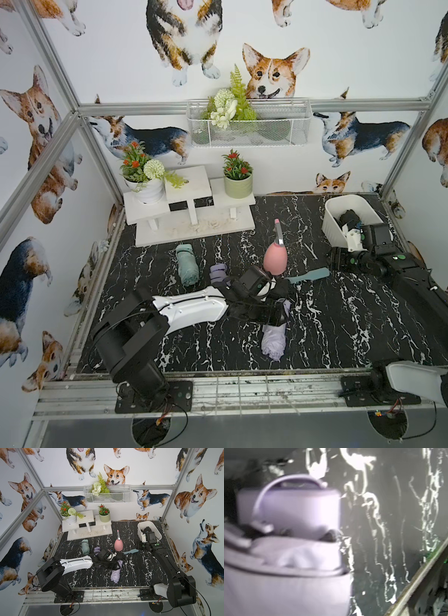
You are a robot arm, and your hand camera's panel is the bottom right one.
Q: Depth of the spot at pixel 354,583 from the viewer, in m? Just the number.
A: 0.199
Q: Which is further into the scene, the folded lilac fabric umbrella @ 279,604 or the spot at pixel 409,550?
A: spot at pixel 409,550
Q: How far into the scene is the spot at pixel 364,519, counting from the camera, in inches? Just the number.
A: 7.8
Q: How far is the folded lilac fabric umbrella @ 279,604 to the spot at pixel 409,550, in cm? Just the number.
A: 22.9
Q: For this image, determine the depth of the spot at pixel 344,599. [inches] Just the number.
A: 3.5
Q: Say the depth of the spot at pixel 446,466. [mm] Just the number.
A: 318
